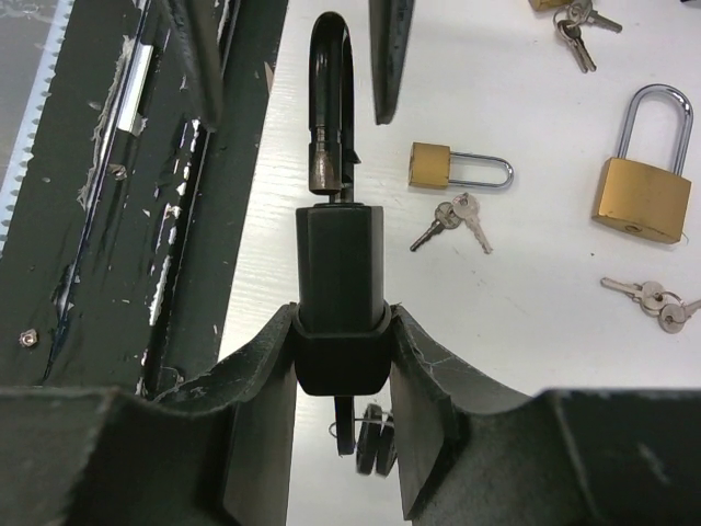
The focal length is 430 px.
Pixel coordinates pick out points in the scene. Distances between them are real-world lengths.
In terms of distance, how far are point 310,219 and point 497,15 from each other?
1.011ft

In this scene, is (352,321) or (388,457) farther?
(388,457)

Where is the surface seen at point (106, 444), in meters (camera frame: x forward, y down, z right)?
(0.035, 0.015, -0.020)

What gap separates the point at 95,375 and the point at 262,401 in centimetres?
25.0

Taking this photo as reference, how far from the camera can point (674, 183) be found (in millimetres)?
285

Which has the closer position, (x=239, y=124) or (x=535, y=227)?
(x=535, y=227)

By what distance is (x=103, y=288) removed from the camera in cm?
28.5

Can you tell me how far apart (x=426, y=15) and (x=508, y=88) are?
0.08m

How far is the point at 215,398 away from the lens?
0.07m

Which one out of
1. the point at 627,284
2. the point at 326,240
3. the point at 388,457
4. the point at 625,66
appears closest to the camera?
the point at 326,240

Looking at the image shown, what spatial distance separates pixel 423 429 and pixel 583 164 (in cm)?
28.6

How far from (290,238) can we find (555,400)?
0.26 metres

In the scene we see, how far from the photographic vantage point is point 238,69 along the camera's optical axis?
0.33 m

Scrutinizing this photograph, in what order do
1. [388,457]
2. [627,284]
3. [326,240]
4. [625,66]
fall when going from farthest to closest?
[625,66]
[627,284]
[388,457]
[326,240]

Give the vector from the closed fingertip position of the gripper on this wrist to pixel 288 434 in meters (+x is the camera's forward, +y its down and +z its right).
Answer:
(-0.037, 0.028, -0.014)

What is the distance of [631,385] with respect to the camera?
27.9 centimetres

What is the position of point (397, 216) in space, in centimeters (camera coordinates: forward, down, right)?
(29.7, -3.3, 3.2)

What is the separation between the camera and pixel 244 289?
289 millimetres

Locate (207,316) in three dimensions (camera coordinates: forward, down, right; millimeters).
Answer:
(301, 36, -101)

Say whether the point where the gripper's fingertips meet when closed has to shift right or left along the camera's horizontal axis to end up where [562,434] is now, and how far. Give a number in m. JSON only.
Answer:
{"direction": "right", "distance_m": 0.020}

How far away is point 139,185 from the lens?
0.30m

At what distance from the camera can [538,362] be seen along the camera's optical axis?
0.28 meters

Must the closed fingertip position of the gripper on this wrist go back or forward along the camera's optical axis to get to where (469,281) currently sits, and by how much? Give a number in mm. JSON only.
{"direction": "forward", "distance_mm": 140}

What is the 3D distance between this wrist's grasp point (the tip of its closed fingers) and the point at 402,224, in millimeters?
158

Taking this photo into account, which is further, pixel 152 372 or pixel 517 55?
pixel 517 55

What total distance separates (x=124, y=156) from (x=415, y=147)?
0.20m

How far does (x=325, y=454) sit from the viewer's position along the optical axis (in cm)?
27.1
